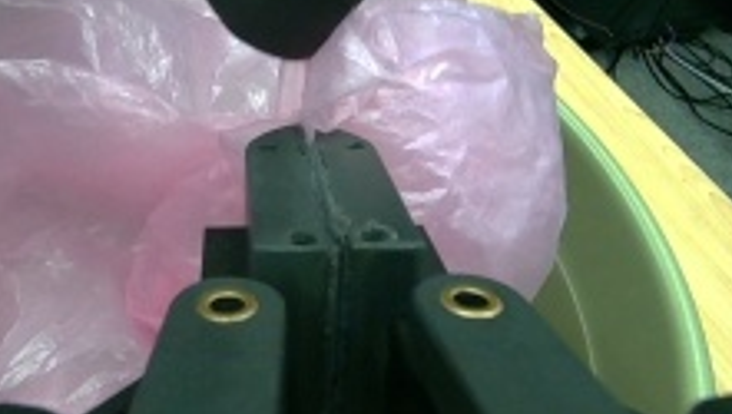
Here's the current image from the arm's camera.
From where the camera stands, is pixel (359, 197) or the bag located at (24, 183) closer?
Between pixel (359, 197) and the bag located at (24, 183), the one closer to the camera is pixel (359, 197).

